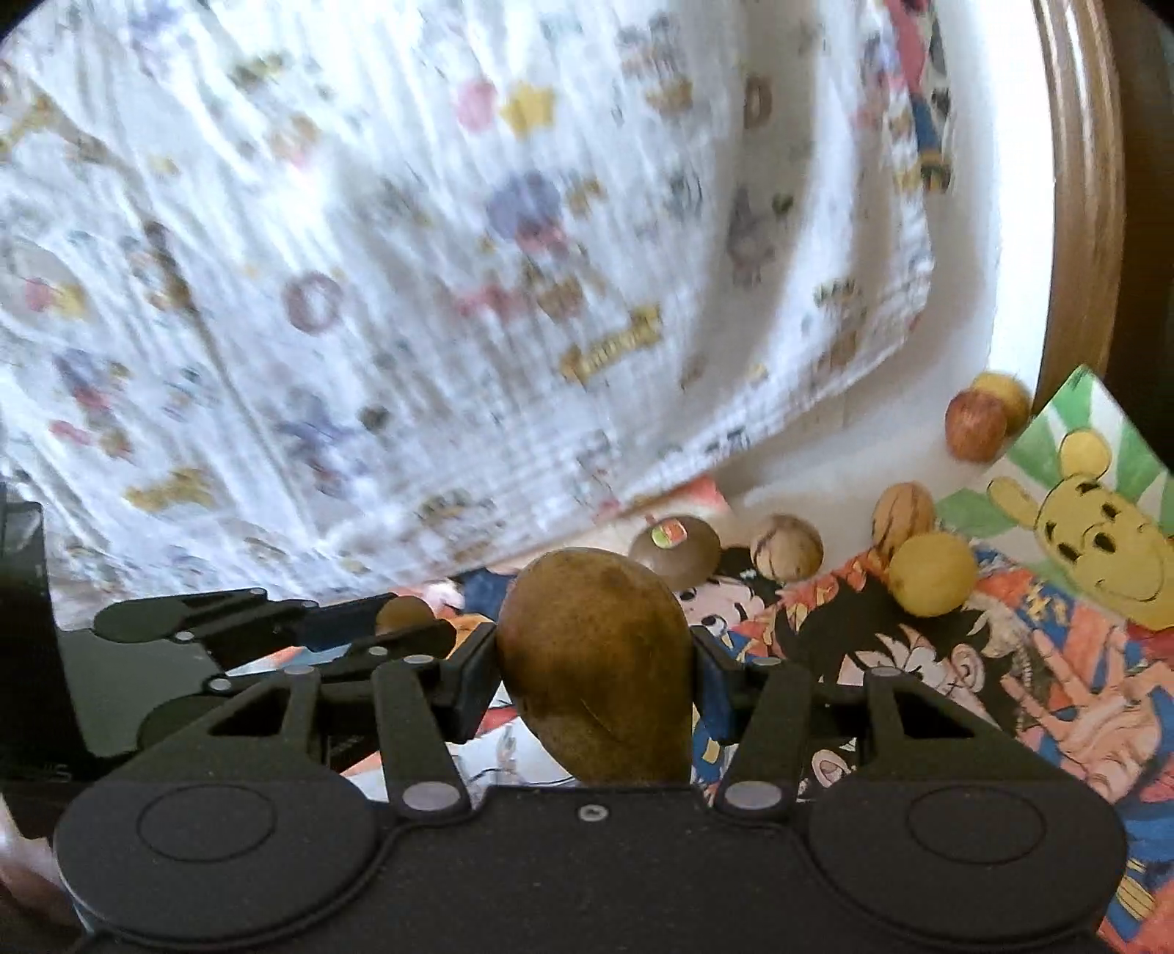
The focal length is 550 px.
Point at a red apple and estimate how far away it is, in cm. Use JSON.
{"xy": [974, 425], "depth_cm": 39.8}
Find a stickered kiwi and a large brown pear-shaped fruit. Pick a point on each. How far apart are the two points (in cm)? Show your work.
Stickered kiwi: pixel (676, 551), depth ≈ 35.0 cm
Large brown pear-shaped fruit: pixel (599, 660), depth ≈ 11.4 cm
Offset in the image plane ≈ 5.2 cm
Depth offset = 35.0 − 11.4 = 23.6 cm
Straight-line distance = √(offset in the image plane² + depth offset²) = √(5.2² + 23.6²) = 24.2 cm
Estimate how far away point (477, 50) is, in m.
0.206
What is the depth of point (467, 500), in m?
0.346
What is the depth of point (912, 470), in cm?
43.0
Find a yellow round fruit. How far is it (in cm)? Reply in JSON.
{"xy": [932, 573], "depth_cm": 29.1}
